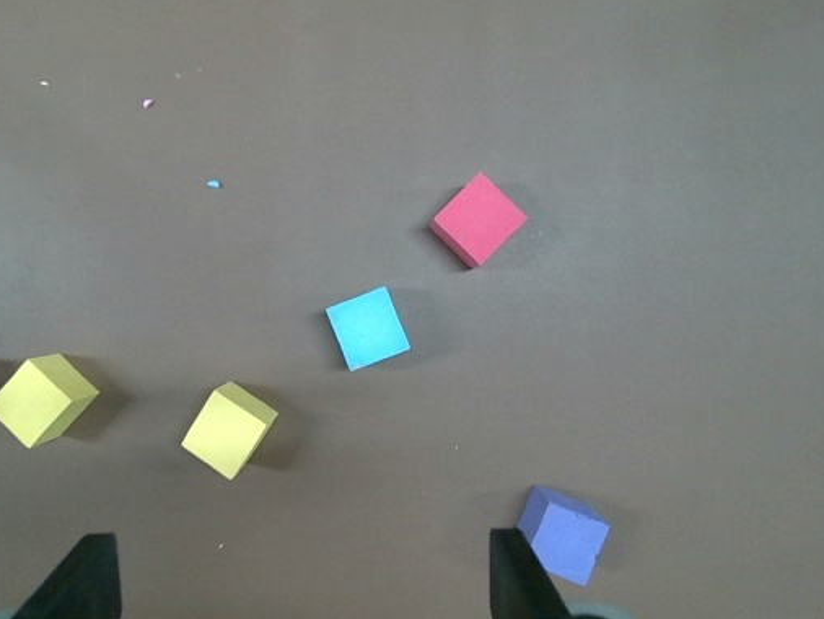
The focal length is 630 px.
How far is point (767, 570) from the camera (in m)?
0.598
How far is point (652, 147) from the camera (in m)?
0.600
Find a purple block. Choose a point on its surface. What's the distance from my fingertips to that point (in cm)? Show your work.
Where the fingertips would meet: at (305, 538), depth ≈ 16.4 cm
Purple block: at (564, 535), depth ≈ 55.8 cm
Forward = object depth - fingertip depth = 55.8 - 16.4 = 39.4 cm
Right of the fingertips ≈ 20.4 cm
Down from the fingertips ≈ 14.2 cm
Distance = √(forward² + right² + down²) = √(39.4² + 20.4² + 14.2²) = 46.6 cm
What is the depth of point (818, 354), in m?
0.592
